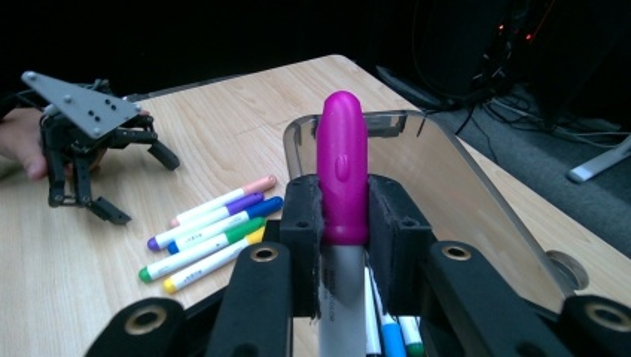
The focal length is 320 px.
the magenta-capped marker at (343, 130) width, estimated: 1.7 cm.
